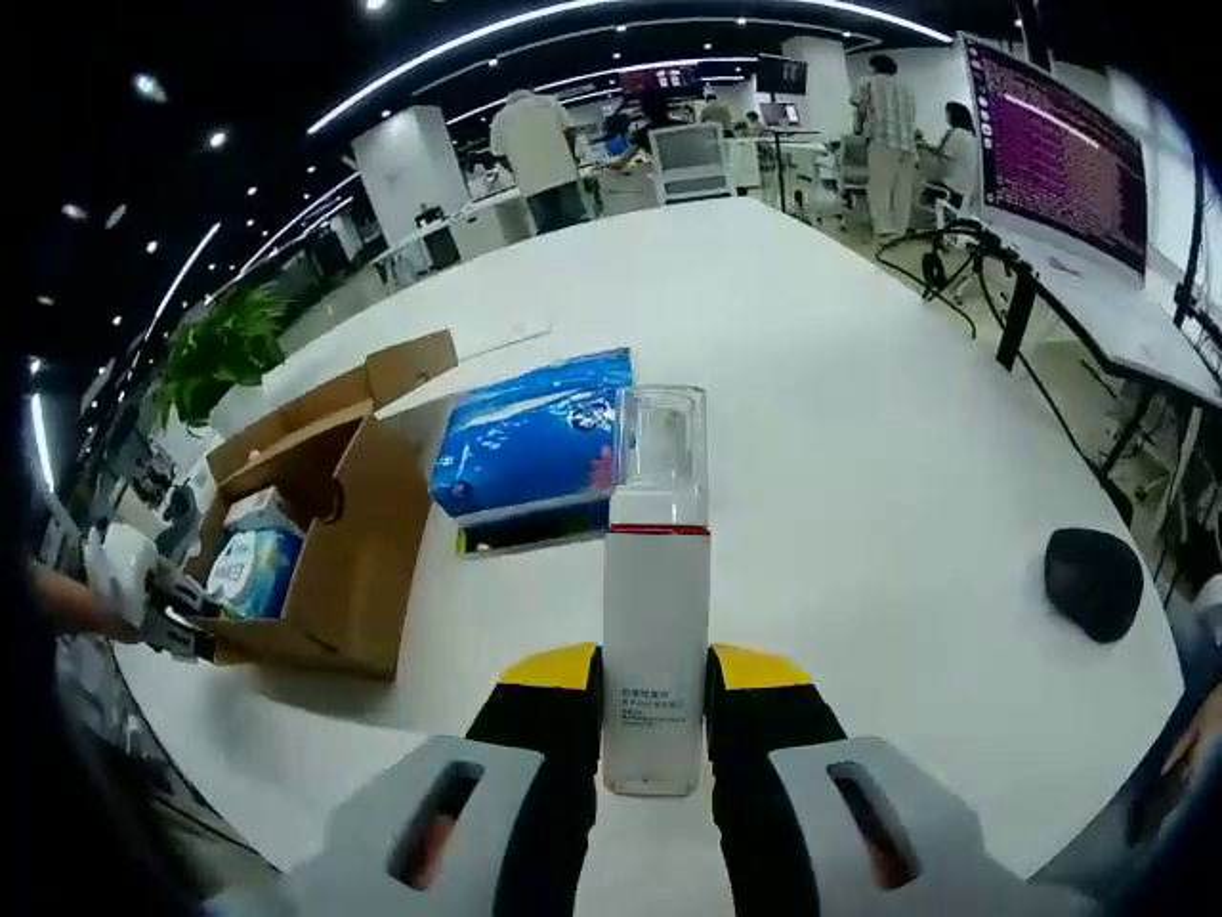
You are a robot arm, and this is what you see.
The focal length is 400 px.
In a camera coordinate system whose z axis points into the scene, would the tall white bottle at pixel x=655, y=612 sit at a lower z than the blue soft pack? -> yes
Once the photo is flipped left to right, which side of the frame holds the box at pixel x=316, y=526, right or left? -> right
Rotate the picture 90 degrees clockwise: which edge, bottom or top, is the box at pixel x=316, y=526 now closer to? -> top
